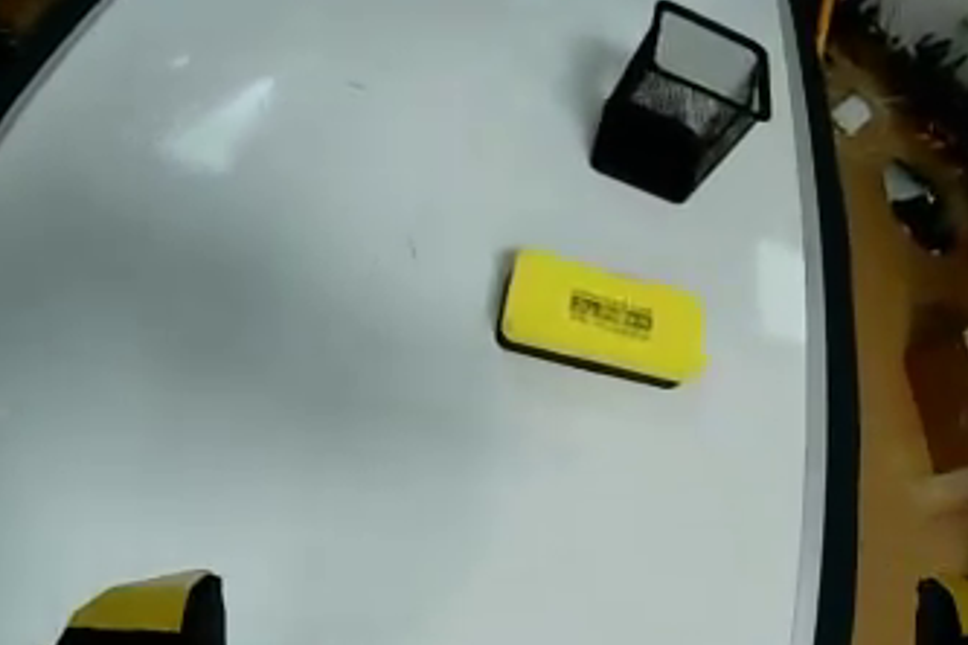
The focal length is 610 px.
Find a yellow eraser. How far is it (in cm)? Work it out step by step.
Position in the image: (577, 315)
Edges: (507, 294), (700, 347)
Span in the image = √((700 - 507)² + (347 - 294)²) = 200 px
Real span ≈ 10.9 cm
Depth = focal length · real span / span in the image = 610 · 10.9 / 200 = 33.2 cm
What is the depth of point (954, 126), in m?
2.194
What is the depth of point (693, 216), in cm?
40.5
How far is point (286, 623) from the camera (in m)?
0.232
